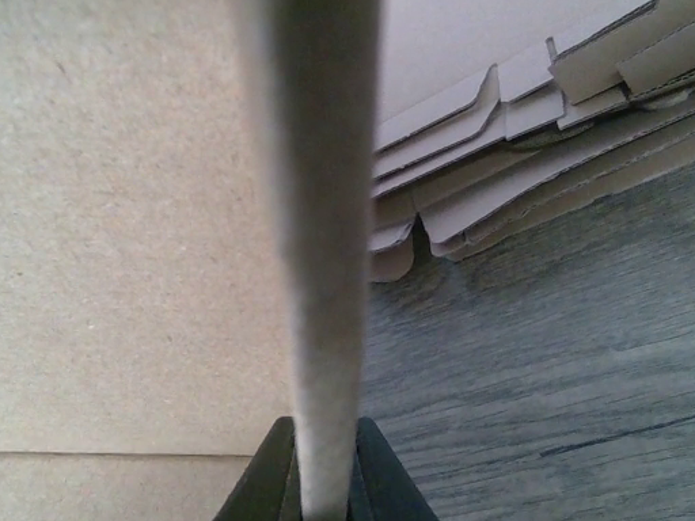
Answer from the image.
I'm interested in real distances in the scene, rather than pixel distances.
The segment joining the spot at x=566, y=341 and the spot at x=642, y=274 has a length of 0.041 m.
In the real scene, the spot at x=417, y=141 and the spot at x=120, y=94 are separated by 0.237 m, point to point.
Measured point to point, the spot at x=179, y=144 and the spot at x=667, y=202 are 0.228 m apart.
The spot at x=179, y=144 has a depth from the camera of 0.069 m.
Of the spot at x=566, y=341 and the spot at x=417, y=141, the lower depth value goes to the spot at x=566, y=341.
Between the spot at x=615, y=86 and the spot at x=120, y=94, the one lying at greater depth is the spot at x=615, y=86.
Along the camera's viewing axis, the spot at x=667, y=202 is 0.233 m out.
The spot at x=642, y=274 is at a depth of 0.223 m.
